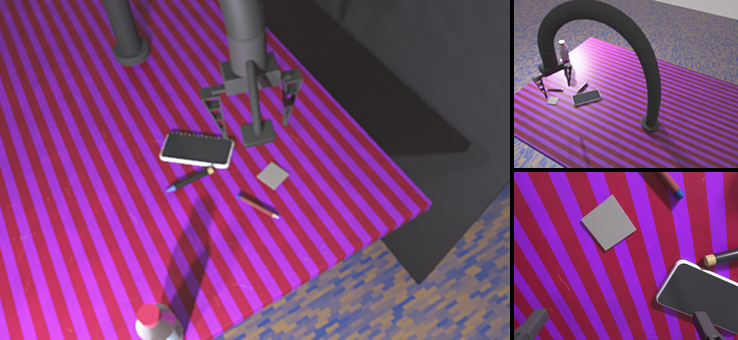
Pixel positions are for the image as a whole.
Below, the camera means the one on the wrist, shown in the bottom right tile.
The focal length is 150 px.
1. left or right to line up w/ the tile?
Left
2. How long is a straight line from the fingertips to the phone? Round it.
Roughly 14 cm
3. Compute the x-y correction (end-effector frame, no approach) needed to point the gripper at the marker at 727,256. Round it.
12 cm right / 2 cm up
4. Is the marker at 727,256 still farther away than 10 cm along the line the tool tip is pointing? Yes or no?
No
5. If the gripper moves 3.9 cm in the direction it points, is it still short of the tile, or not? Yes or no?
Yes
